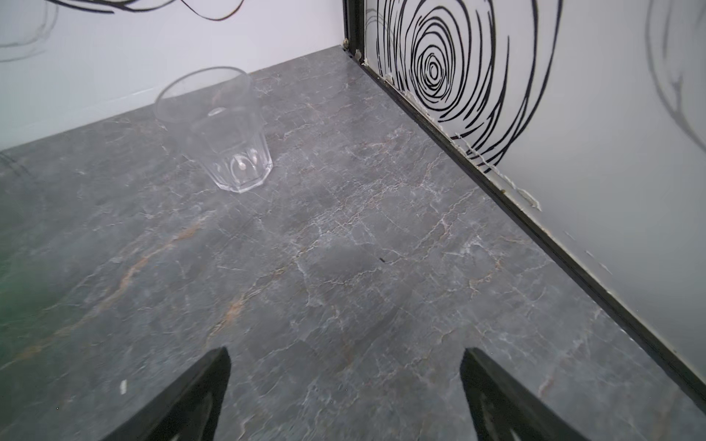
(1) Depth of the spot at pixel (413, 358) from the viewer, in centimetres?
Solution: 17.2
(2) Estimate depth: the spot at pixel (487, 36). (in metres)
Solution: 0.251
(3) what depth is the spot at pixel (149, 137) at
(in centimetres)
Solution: 34.1
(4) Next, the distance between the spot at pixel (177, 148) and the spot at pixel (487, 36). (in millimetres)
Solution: 382
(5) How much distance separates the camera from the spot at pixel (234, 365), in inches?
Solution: 7.1
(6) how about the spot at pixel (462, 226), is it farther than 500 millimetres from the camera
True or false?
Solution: False.
